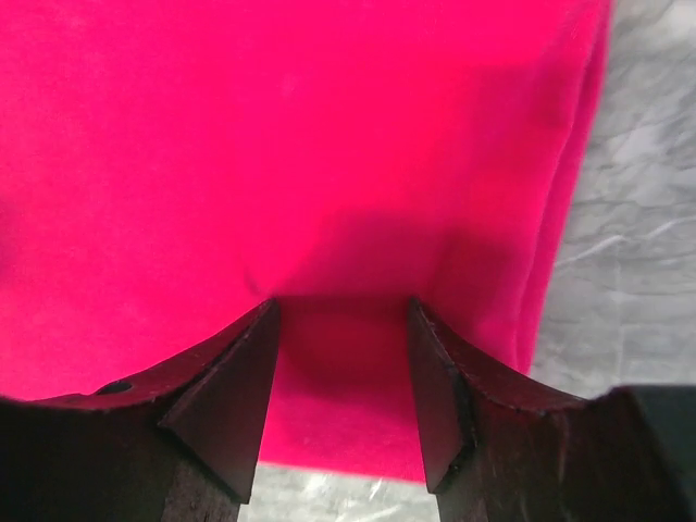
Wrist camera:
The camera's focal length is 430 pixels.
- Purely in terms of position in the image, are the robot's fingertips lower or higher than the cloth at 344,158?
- Lower.
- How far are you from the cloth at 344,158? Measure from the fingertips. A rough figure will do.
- About 0.05 m.
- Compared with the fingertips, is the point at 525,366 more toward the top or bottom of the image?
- Bottom.
